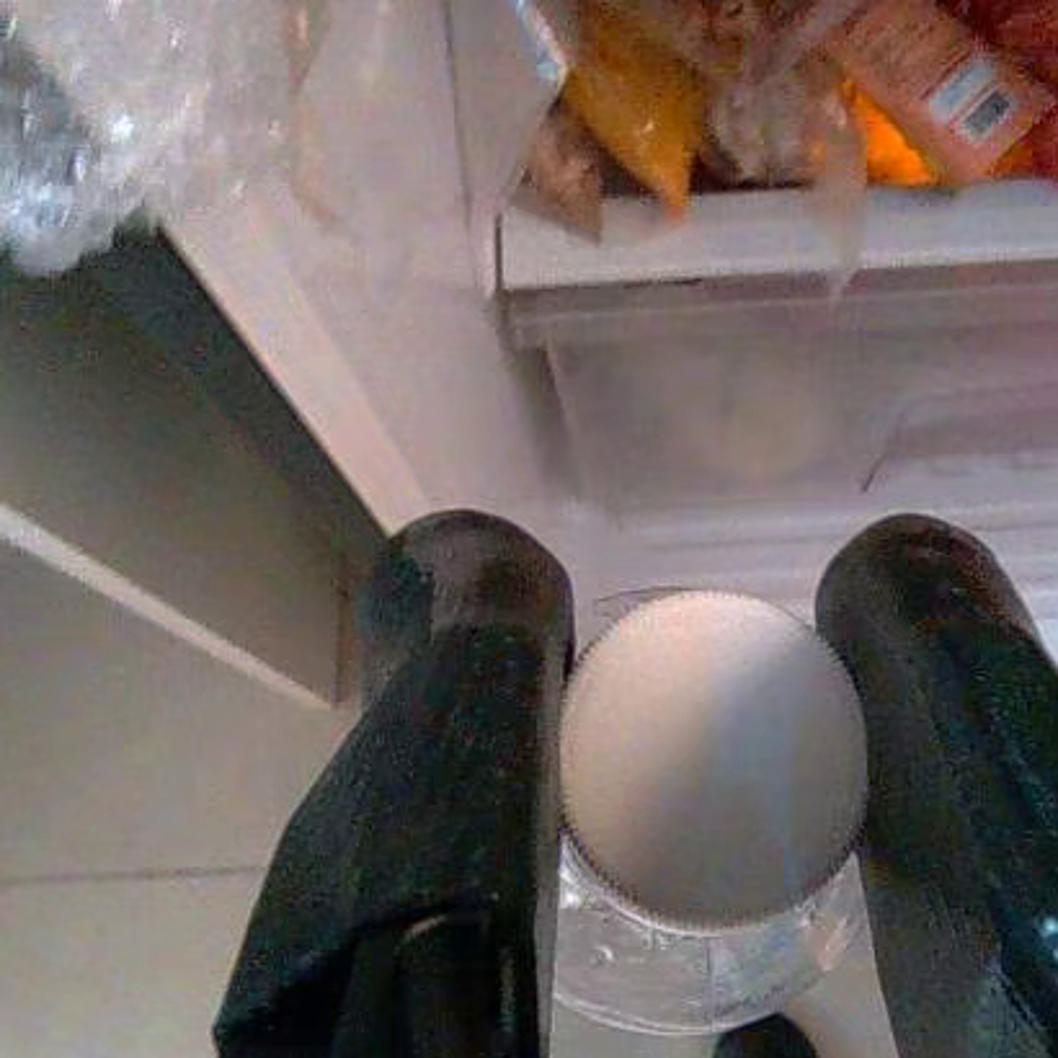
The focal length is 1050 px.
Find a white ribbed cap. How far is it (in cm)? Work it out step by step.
Position in the image: (713, 731)
Opposite edges: (713, 594), (713, 927)
Size in pixels = 927 − 594 = 333 px
Physical size ≈ 2.6 cm
Distance from the camera = focal length × physical size ÷ size in pixels = 1050 × 2.6 ÷ 333 = 8.2 cm
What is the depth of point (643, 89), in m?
0.360
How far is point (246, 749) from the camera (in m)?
0.696
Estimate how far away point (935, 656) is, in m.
0.076
